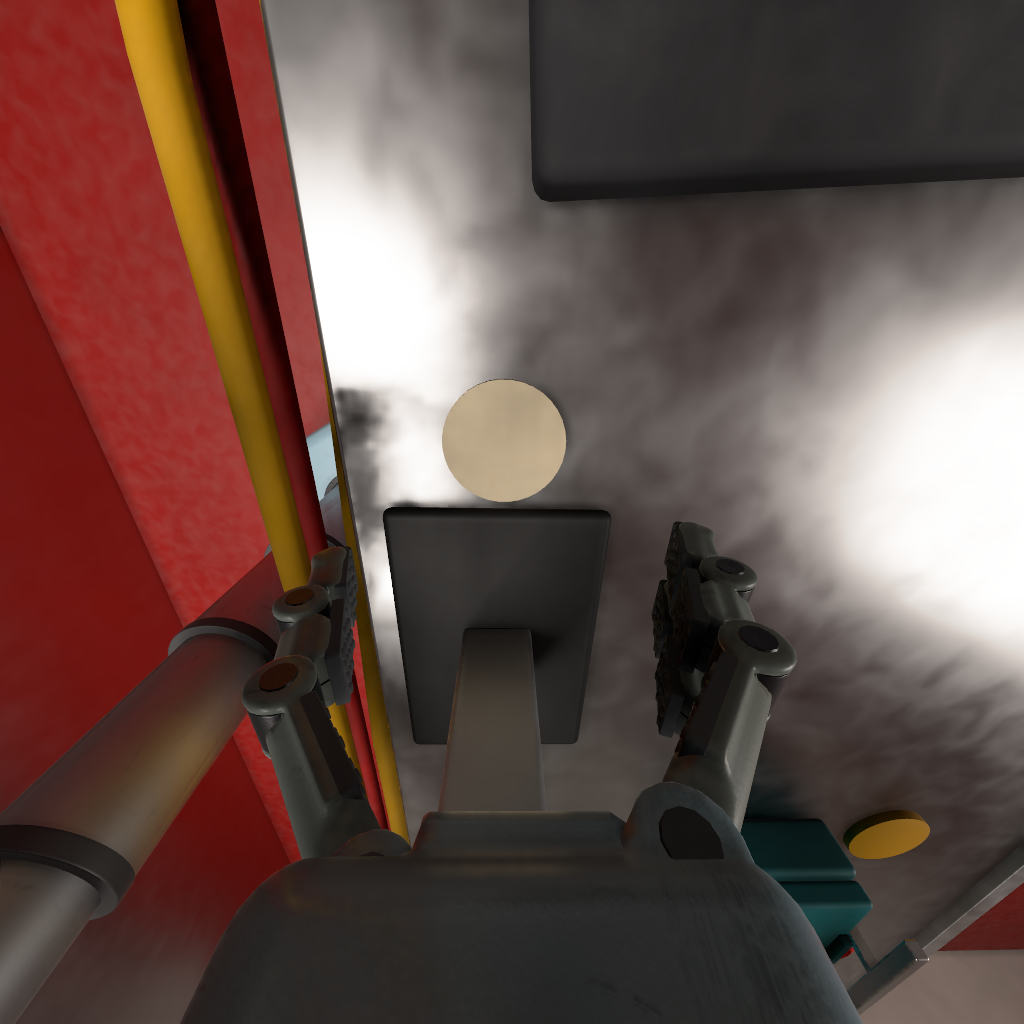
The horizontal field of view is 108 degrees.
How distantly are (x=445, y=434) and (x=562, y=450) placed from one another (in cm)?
8.5

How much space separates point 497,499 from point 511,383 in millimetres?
86

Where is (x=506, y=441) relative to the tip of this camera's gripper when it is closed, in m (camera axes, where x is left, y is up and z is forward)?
(0.003, 0.073, 0.122)

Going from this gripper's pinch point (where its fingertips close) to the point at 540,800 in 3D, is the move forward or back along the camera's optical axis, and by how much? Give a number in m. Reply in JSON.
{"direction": "forward", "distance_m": 0.059}

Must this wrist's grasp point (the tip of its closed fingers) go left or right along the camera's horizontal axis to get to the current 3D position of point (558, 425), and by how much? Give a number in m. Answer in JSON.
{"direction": "right", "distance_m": 0.034}

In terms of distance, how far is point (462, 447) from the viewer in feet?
0.878

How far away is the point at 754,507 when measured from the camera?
0.299 meters

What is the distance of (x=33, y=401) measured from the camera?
998mm

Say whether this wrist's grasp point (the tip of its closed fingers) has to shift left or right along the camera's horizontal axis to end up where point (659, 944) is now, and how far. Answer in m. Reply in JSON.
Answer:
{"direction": "right", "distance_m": 0.016}

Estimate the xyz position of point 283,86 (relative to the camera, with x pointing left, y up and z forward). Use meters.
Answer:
(0.119, 0.221, 0.192)

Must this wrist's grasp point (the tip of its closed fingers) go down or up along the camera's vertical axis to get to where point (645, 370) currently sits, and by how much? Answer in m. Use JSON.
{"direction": "up", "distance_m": 0.119}

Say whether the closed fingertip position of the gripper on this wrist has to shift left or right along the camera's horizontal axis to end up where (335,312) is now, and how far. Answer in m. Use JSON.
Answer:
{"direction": "left", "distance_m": 0.112}

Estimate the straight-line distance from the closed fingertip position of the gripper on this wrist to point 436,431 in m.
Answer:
0.158

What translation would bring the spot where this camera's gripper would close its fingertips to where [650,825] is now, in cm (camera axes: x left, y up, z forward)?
(-1.9, -2.0, -9.5)

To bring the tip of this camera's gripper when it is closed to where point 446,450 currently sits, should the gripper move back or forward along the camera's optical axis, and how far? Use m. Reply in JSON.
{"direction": "forward", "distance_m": 0.124}

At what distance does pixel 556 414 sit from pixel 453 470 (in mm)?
85

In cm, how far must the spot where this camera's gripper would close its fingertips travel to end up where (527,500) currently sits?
15.3

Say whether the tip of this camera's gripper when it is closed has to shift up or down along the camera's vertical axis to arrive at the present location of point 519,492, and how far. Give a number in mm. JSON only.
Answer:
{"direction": "up", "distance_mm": 37}

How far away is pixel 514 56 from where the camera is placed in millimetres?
188

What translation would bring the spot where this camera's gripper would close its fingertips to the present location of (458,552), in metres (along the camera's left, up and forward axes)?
(0.042, -0.010, 0.150)
